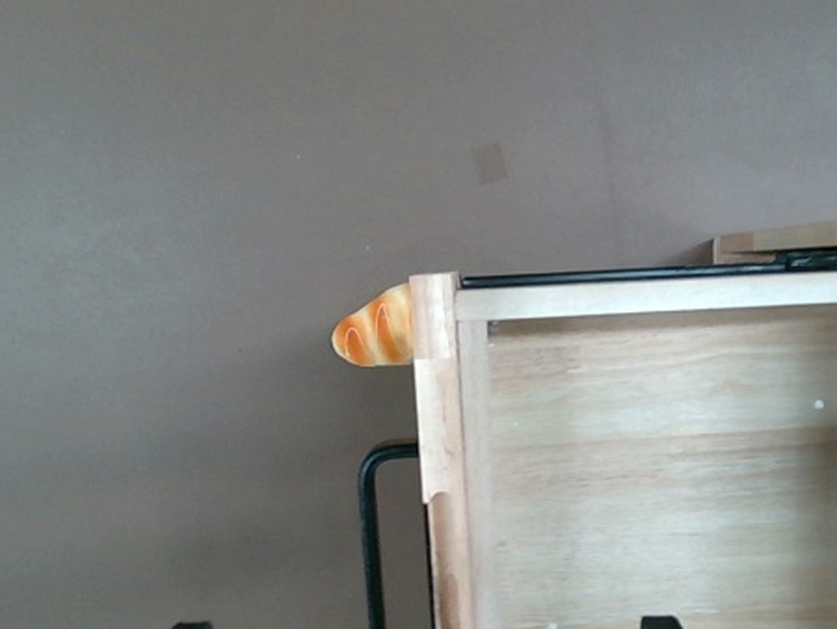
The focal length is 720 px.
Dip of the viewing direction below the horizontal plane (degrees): 85
